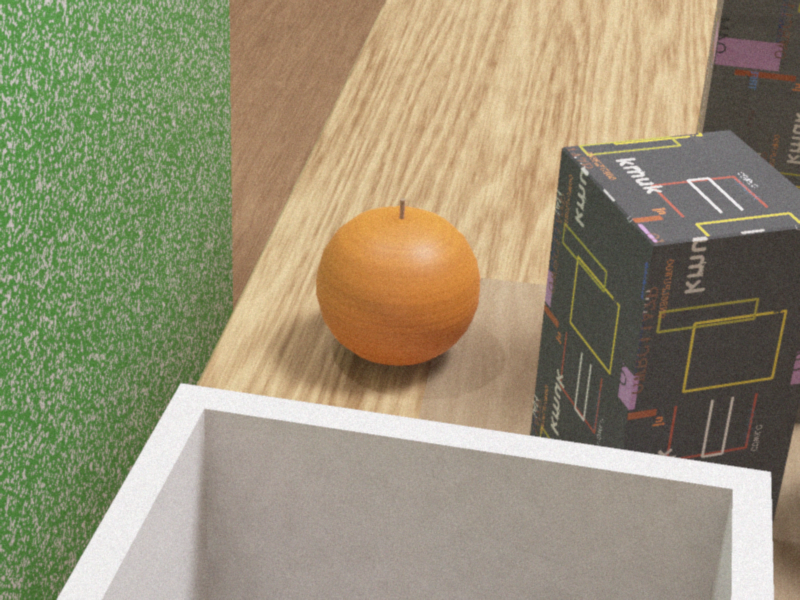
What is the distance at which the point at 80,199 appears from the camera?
4.282 feet

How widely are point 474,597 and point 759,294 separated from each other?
0.472 feet

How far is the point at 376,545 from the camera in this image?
20.92 inches

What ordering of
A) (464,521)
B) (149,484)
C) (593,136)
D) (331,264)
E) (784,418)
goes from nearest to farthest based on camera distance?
(149,484), (464,521), (784,418), (331,264), (593,136)

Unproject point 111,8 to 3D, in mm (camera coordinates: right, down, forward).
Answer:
(-249, -252, 1326)

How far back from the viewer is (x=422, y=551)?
0.529 meters

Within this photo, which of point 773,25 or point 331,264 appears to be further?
point 331,264

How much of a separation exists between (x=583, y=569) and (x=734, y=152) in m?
0.163

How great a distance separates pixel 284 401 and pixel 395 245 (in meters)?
0.212

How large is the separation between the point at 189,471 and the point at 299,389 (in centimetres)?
23.3

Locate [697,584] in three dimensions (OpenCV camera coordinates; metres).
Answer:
(0.100, 0.095, 0.513)

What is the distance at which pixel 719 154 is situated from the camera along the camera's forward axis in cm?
56.0

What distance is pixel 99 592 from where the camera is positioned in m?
0.436

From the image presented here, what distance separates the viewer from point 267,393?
0.736m

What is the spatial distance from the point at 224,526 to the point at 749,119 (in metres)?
0.291

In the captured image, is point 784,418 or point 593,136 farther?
point 593,136

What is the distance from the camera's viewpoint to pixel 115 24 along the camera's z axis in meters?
1.342

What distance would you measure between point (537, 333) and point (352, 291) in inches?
4.72

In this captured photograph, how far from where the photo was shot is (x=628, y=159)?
21.76 inches

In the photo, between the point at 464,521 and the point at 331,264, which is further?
the point at 331,264

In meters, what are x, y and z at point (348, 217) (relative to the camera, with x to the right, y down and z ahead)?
(-0.030, -0.048, 0.894)

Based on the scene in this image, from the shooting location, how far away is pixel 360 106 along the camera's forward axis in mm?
1032

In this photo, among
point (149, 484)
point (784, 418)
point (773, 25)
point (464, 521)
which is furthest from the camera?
point (773, 25)
